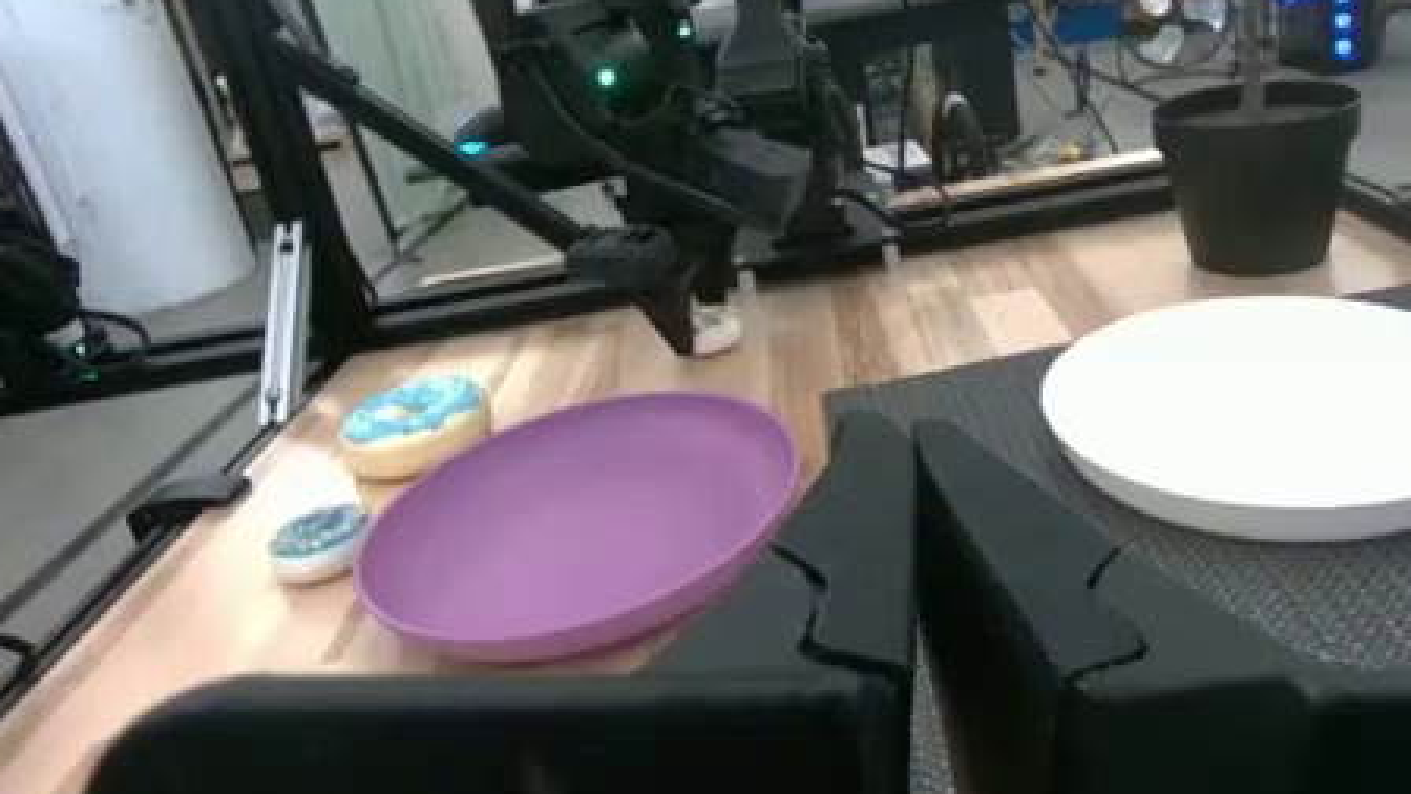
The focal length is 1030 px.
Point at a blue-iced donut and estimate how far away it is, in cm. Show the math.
Position in the image: (423, 417)
Edges: (344, 460), (479, 393)
Size in the image = √((479 - 344)² + (460 - 393)²) = 151 px
Physical size ≈ 7.7 cm
Depth = focal length × physical size / size in the image = 1030 × 7.7 / 151 = 52.5 cm
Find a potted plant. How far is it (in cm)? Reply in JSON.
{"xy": [1258, 133], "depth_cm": 57.4}
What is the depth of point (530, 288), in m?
0.799
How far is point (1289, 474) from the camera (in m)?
0.405
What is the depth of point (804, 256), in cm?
76.6
